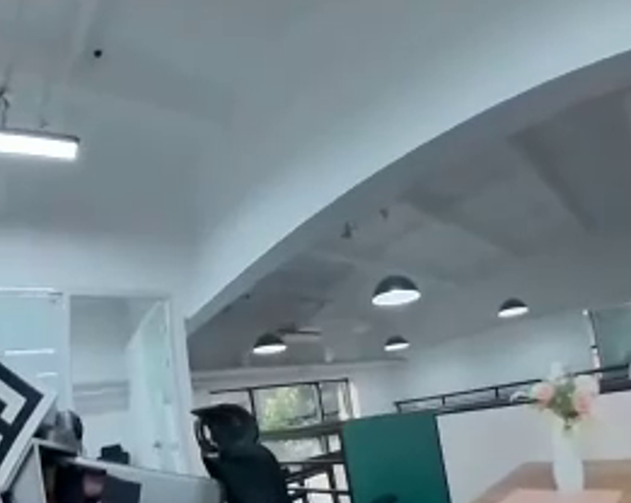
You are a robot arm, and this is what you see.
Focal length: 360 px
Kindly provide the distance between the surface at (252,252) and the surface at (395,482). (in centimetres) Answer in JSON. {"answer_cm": 191.9}
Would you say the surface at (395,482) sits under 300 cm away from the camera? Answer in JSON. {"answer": true}
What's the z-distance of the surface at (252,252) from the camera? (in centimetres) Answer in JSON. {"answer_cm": 282.8}
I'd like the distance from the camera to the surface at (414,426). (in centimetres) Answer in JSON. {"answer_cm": 132.5}
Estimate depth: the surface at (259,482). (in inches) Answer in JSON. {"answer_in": 43.3}
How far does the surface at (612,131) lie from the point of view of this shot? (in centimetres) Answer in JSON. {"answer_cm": 315.1}
